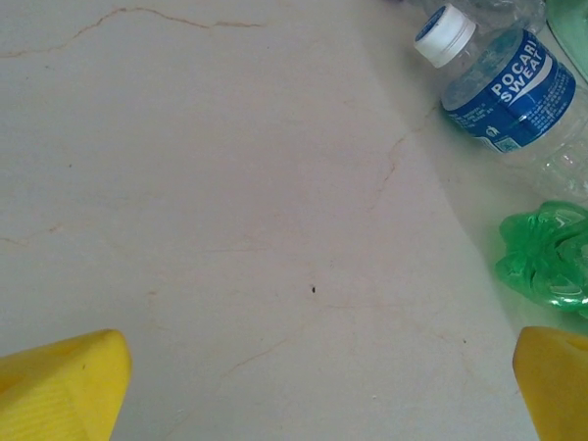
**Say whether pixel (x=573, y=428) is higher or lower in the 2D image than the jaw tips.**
lower

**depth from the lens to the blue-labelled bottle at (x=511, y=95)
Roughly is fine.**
8in

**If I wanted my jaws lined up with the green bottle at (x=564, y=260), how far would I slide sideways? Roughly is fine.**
right: 5in

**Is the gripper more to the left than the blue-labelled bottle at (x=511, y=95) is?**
yes

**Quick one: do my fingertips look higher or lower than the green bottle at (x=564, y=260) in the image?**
lower

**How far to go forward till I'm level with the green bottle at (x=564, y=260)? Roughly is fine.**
4in

